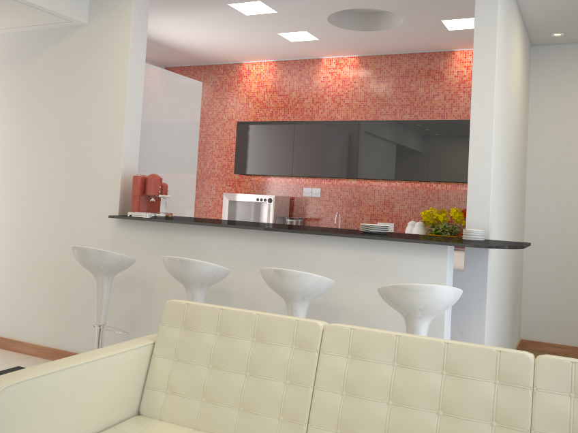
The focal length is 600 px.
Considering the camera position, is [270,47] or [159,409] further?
[270,47]

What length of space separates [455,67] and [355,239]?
11.8ft

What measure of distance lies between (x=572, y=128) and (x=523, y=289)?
1.75m

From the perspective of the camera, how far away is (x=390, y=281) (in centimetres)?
376

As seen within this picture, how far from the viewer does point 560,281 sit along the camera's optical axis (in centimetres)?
617

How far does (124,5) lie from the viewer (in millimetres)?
4736

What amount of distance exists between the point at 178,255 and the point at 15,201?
1787 mm

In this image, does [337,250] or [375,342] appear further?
[337,250]

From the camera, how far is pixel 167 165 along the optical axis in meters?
5.51

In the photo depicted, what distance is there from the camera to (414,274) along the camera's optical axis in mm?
3694

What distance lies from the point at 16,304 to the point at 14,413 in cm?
342

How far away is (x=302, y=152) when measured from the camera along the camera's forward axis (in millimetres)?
7082

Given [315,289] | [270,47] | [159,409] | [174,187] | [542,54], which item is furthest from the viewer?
[270,47]

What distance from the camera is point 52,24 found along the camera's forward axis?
497 centimetres

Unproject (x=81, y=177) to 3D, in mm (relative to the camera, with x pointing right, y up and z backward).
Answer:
(-1685, 320, -4921)

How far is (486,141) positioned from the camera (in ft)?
13.5

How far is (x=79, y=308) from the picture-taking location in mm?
4911

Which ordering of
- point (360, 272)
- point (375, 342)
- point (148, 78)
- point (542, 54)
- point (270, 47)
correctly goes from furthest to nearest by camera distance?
point (270, 47) > point (542, 54) > point (148, 78) > point (360, 272) > point (375, 342)

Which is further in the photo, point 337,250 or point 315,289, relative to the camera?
point 337,250

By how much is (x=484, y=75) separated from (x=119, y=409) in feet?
10.2

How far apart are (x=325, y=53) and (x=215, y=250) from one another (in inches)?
146

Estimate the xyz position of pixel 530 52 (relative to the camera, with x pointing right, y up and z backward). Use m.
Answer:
(2.55, 1.73, -6.22)

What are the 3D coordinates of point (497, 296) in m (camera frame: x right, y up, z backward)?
(1.57, -0.60, -4.58)
